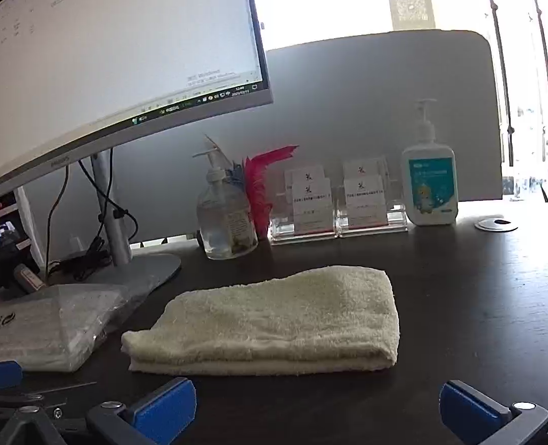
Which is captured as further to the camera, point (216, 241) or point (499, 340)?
point (216, 241)

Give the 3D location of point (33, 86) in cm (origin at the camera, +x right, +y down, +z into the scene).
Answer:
(-36.2, -21.9, 46.6)

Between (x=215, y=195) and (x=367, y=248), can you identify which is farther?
(x=215, y=195)

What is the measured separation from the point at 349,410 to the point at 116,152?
640mm

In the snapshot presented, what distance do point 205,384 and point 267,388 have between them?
51 mm

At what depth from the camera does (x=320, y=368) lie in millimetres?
250

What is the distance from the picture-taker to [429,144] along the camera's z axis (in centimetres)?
52.0

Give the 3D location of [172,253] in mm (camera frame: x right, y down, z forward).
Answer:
(-179, 50, 655)

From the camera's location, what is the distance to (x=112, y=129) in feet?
1.502

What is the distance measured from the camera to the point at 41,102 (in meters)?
0.470

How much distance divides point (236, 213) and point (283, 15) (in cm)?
119.0

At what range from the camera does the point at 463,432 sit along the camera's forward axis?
9.5 centimetres

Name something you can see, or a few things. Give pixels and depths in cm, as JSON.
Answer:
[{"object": "towel", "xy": [270, 324], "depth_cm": 30.4}]

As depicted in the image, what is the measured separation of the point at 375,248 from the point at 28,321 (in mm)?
465

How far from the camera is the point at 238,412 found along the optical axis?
0.225 meters

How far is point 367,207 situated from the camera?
56.2cm

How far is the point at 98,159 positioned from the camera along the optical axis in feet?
1.871

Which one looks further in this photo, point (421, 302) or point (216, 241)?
point (216, 241)
